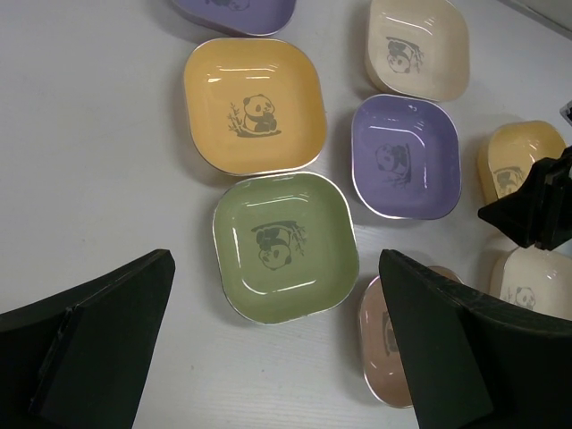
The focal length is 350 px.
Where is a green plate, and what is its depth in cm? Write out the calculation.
Location: (284, 239)
Endpoints: (271, 176), (300, 317)
Apparent size = sqrt((300 - 271)^2 + (317 - 176)^2) = 144 px
Physical size ≈ 14.6 cm
Depth = focal length * physical size / apparent size = 350 * 14.6 / 144 = 35.5 cm
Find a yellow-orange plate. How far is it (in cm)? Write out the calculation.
Location: (255, 105)
Endpoints: (189, 113), (321, 95)
Apparent size = sqrt((321 - 189)^2 + (113 - 95)^2) = 133 px
Physical size ≈ 14.1 cm
Depth = focal length * physical size / apparent size = 350 * 14.1 / 133 = 37.1 cm
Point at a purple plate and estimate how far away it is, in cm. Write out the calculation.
Location: (406, 167)
Endpoints: (406, 97), (406, 217)
Apparent size = 217 - 97 = 120 px
Physical size ≈ 14.2 cm
Depth = focal length * physical size / apparent size = 350 * 14.2 / 120 = 41.4 cm
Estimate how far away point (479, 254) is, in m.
0.45
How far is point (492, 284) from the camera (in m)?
0.45
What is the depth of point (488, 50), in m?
0.50
